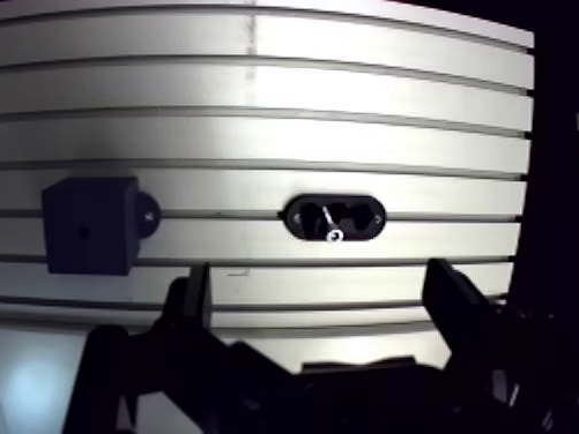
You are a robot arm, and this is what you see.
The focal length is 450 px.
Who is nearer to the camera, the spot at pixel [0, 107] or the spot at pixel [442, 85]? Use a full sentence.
Out of the spot at pixel [0, 107] and the spot at pixel [442, 85], closest to the camera is the spot at pixel [0, 107].
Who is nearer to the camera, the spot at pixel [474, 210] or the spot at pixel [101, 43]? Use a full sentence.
Out of the spot at pixel [474, 210] and the spot at pixel [101, 43], closest to the camera is the spot at pixel [101, 43].
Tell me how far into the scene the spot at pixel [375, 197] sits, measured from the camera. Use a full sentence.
From the viewpoint of this photo, the spot at pixel [375, 197] is 44.1 cm away.
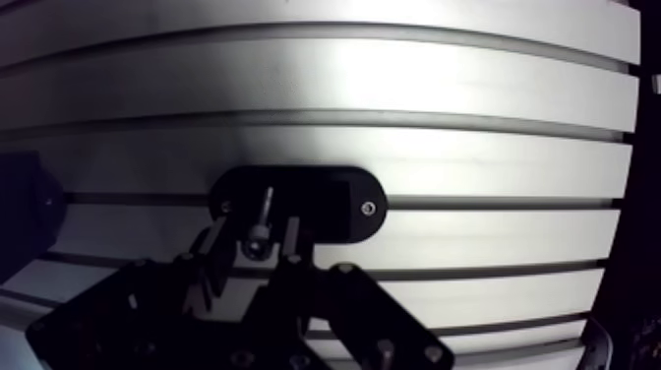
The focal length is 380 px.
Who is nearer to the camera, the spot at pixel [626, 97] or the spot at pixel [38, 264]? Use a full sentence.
Out of the spot at pixel [626, 97] and the spot at pixel [38, 264], closest to the camera is the spot at pixel [626, 97].
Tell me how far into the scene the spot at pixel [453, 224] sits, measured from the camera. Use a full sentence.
From the viewpoint of this photo, the spot at pixel [453, 224] is 22.7 cm away.
